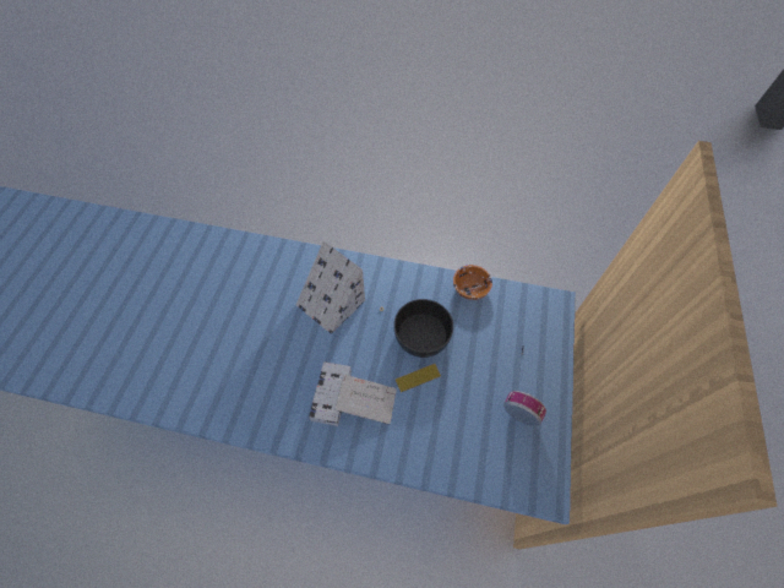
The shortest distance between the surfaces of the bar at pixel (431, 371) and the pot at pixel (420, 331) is 17 mm.
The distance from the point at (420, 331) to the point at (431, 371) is 105 mm.
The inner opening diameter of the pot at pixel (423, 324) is 133 mm.
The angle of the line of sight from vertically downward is 31 degrees.
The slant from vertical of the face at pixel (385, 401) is 73 degrees.
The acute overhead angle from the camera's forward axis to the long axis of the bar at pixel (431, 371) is 67 degrees.
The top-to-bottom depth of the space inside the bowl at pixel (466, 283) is 32 mm.
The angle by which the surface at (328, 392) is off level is 0 degrees.
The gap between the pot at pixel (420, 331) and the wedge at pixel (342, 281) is 102 mm.
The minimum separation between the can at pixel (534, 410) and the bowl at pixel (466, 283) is 247 mm.
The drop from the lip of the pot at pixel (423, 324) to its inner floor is 53 mm.
